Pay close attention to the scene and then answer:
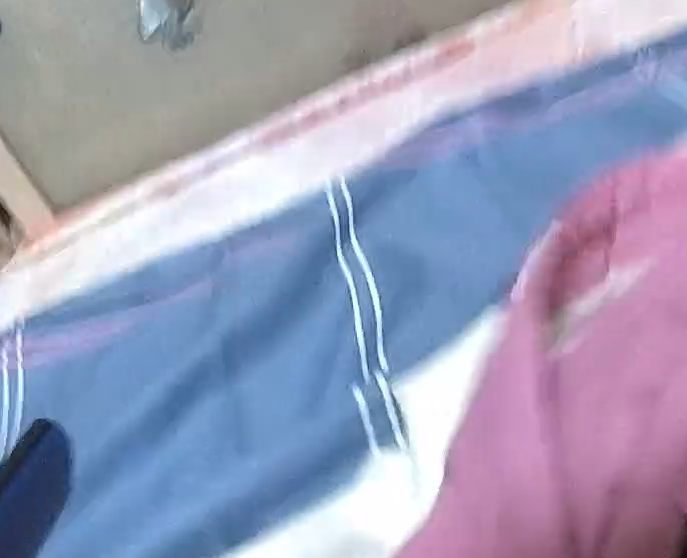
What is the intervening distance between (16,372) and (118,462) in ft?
0.592

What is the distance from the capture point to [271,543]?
25.1 cm

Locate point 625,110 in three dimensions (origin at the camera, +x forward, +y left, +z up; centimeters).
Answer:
(42.7, -21.8, 12.7)

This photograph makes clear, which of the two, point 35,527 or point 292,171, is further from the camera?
point 292,171

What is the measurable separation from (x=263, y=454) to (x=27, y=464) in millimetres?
222

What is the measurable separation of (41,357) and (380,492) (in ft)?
1.110

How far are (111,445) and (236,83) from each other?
1.682 feet

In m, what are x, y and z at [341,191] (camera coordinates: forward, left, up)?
(0.475, 0.001, 0.068)

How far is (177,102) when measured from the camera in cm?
72.9

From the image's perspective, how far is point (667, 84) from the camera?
435 millimetres

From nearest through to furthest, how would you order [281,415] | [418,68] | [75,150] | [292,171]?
[281,415] < [292,171] < [418,68] < [75,150]

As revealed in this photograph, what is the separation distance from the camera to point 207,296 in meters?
0.446

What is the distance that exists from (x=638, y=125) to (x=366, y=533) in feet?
1.118

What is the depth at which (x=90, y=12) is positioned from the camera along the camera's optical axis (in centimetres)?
63.9

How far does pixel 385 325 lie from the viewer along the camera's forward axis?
13.61 inches

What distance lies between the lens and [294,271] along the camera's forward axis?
419 millimetres

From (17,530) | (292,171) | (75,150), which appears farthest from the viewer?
(75,150)

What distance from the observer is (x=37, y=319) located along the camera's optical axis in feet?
1.670

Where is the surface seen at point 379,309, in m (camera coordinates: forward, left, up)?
(0.360, -0.021, -0.018)

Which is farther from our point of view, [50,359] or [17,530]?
[50,359]

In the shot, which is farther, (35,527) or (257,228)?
(257,228)

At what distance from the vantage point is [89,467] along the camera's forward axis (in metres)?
0.350

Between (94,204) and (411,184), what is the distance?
46.6 cm
